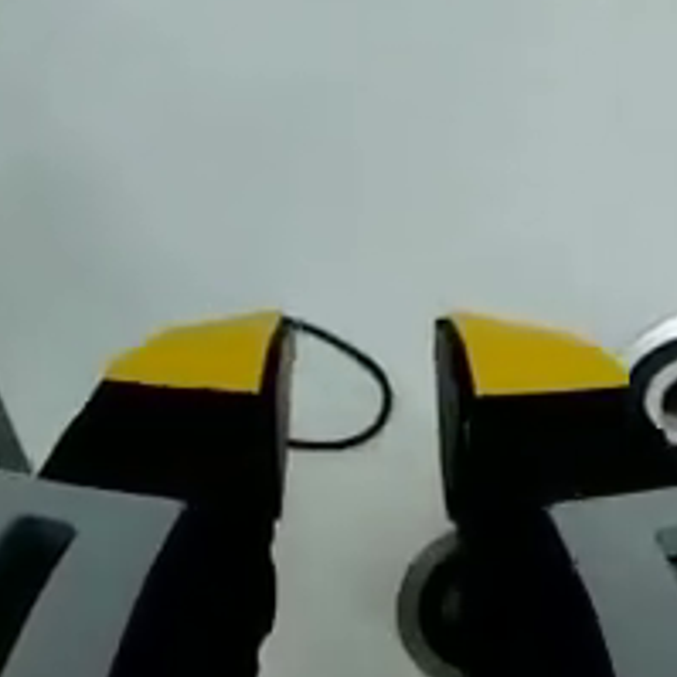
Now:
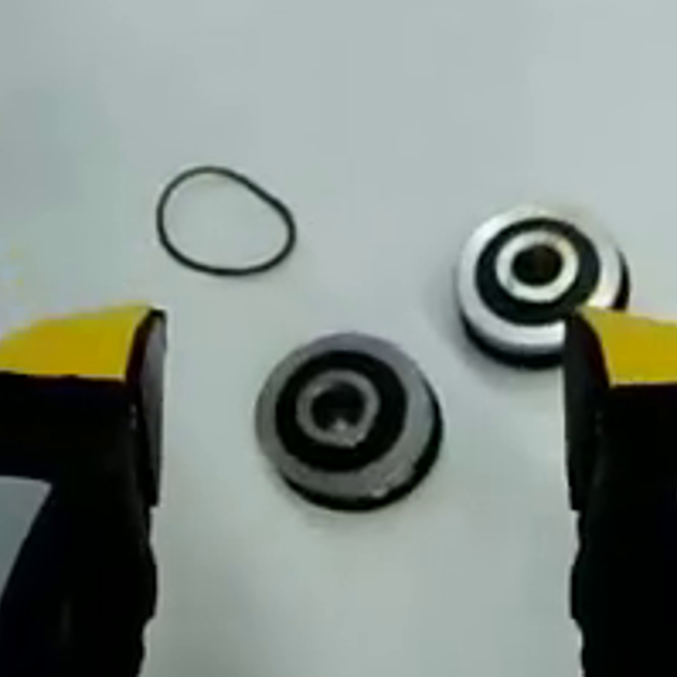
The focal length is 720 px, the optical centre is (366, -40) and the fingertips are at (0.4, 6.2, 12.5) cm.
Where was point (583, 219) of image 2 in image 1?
out of view
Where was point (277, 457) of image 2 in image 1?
[422, 657]
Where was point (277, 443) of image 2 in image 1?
[422, 644]
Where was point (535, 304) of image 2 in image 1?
out of view
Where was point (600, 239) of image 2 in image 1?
out of view
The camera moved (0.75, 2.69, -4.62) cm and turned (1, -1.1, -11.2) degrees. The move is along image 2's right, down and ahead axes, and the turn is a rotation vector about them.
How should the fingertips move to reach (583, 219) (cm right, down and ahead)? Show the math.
Same point in image 1: out of view, so can't triangulate
Depth by eye ≈ 16.7 cm
Right of the camera ≈ 5.5 cm
Down from the camera ≈ 6.5 cm
From the fingertips = (right, down, depth) − fingertips = (5.5, 6.5, 16.7) − (0.4, 6.2, 12.5) = (5.1, 0.3, 4.2) cm
Between the fingers? no
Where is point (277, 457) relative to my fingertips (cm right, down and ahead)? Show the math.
Same point in image 1: (422, 657)
Lens distortion: too large to triangulate
Depth by eye ≈ 13.3 cm
Right of the camera ≈ -2.0 cm
Down from the camera ≈ 11.2 cm
From the fingertips = (right, down, depth) − fingertips = (-2.0, 11.2, 13.3) − (0.4, 6.2, 12.5) = (-2.4, 5.0, 0.8) cm
Between the fingers? no
